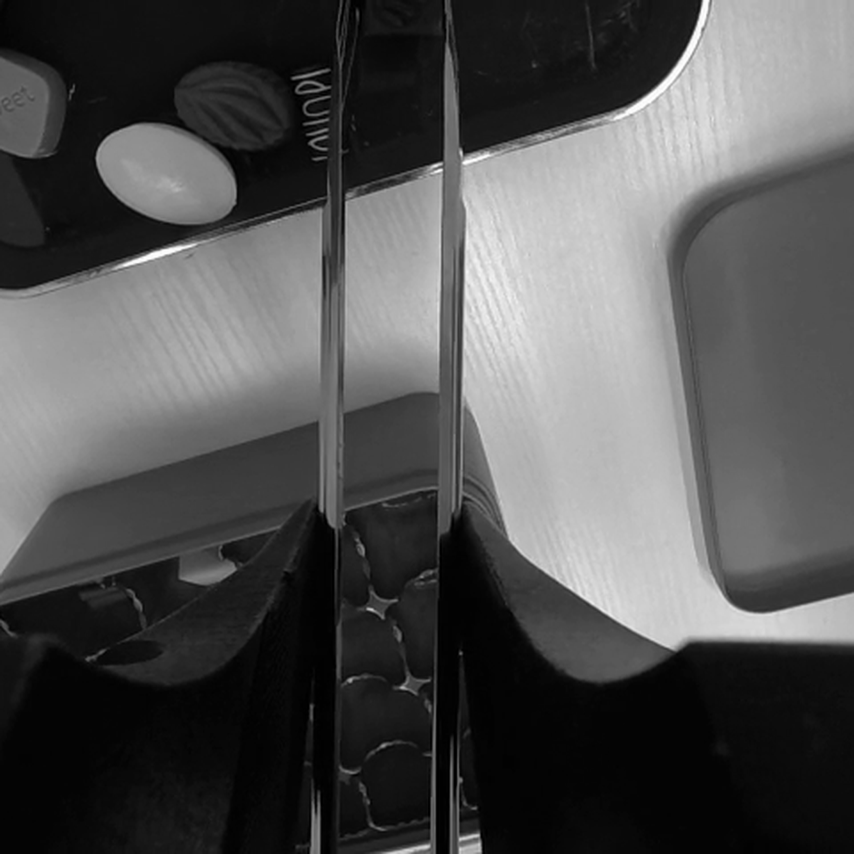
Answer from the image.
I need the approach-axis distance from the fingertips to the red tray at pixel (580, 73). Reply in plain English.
Moving straight along its axis, the tool tip reaches the level of the red tray at pixel (580, 73) after 13.1cm.
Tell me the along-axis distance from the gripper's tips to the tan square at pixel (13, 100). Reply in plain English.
Ignoring sideways offset, the tan square at pixel (13, 100) is ahead of the fingertips along the tool axis by 11.6cm.
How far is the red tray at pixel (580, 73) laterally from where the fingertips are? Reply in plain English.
The TCP must translate sideways to align with the red tray at pixel (580, 73), by 5.7cm right.
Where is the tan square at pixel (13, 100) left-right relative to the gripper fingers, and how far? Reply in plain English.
The arm's lateral step to align the jaws with the tan square at pixel (13, 100) is 10.6cm left.
